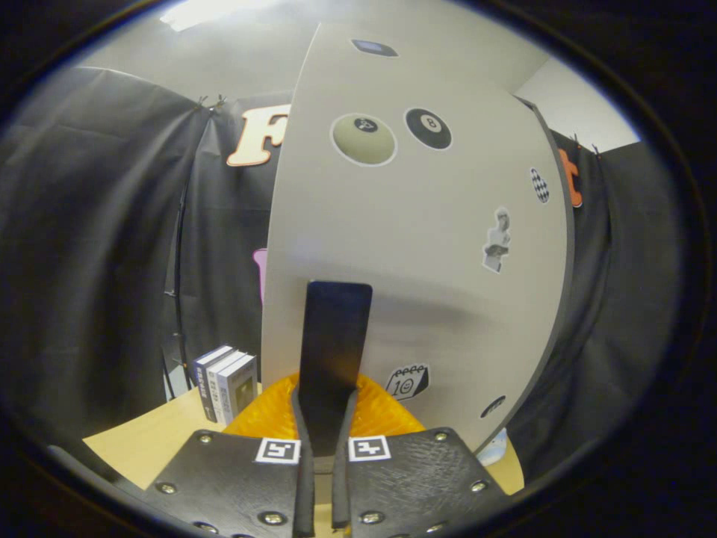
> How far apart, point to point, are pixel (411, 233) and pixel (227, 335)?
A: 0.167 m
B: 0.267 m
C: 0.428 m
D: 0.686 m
D
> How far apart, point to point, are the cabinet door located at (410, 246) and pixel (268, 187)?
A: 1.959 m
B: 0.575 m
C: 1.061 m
B
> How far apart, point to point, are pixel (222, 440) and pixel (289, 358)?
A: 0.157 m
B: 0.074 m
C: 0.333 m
B
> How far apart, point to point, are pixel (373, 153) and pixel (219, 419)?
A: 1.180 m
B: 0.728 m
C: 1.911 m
B
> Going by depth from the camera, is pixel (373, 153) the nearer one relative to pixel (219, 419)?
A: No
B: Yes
B
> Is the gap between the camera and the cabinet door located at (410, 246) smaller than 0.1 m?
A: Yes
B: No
B
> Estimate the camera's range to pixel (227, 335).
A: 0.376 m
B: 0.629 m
B
